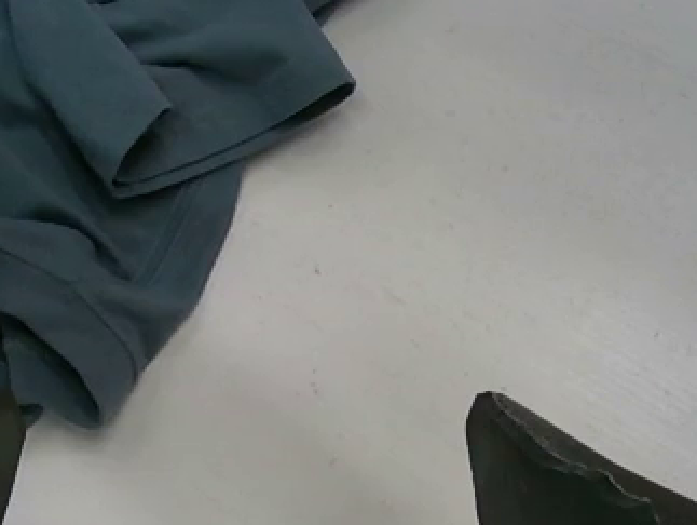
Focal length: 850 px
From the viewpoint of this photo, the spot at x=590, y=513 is 3.9 inches away.
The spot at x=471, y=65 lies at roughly 17.1 inches from the camera.
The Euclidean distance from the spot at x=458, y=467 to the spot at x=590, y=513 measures 9.8 inches.
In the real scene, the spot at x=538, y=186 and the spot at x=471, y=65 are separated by 3.0 inches, point to point.
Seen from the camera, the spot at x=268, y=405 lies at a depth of 14.2 inches.
